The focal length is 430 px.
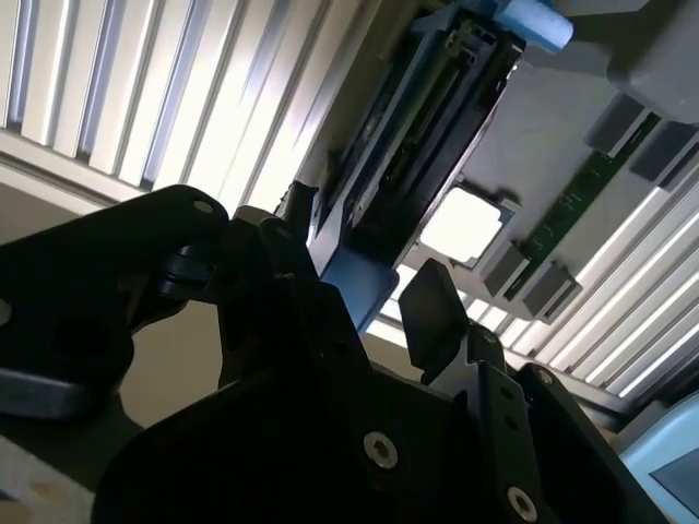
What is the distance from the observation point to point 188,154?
0.271 metres

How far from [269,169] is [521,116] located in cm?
15.5

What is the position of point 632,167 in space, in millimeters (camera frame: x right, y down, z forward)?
(172, -56, 258)

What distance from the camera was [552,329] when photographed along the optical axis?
0.338 metres

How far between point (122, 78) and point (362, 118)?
14.2cm

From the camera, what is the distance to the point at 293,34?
0.775ft

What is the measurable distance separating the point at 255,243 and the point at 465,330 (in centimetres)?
6.4

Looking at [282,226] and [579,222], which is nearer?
[282,226]

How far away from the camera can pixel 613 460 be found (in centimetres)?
9.1

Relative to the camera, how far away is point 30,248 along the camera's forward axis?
73 millimetres

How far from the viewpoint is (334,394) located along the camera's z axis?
0.233ft

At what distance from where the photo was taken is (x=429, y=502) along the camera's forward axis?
0.220ft

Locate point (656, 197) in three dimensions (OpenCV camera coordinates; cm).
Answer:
(20.3, -4.2, 28.2)

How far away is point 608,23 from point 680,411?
32.9 cm

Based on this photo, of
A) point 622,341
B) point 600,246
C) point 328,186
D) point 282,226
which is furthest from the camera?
point 622,341

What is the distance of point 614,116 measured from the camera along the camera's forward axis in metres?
0.241

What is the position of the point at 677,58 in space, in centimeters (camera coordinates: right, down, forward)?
(8.5, -5.2, 11.0)

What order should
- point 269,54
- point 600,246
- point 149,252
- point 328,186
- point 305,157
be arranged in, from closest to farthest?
point 149,252, point 328,186, point 269,54, point 305,157, point 600,246

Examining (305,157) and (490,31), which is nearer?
(490,31)

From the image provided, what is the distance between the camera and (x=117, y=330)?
6.8 centimetres

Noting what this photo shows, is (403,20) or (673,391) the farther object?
(673,391)

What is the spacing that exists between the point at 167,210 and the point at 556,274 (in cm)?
26.9

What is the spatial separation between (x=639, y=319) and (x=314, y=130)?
28.6 centimetres
